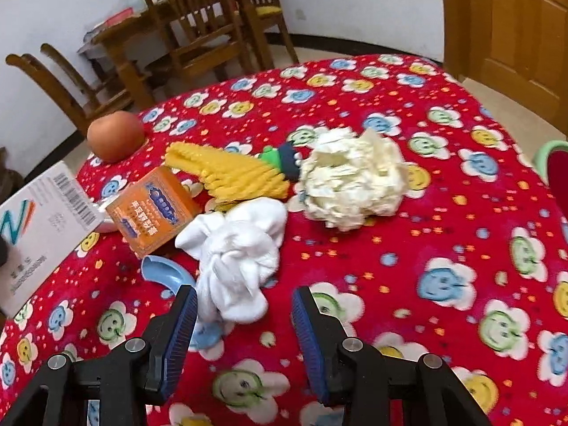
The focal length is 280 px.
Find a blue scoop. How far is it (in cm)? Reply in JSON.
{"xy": [167, 271], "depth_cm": 17.1}
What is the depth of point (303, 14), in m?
1.60
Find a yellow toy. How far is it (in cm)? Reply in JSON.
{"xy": [231, 176], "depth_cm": 17.0}
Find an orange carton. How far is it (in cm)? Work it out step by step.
Location: (156, 211)
Opposite edges: (133, 182), (173, 238)
Apparent size = √((173 − 133)² + (238 − 182)²) = 69 px
Real size ≈ 4.5 cm
Depth = focal length × real size ÷ apparent size = 280 × 4.5 ÷ 69 = 18.3 cm
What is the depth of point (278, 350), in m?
0.13
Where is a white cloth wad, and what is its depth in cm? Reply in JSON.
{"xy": [238, 260], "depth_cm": 13.9}
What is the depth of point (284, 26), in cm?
140.4
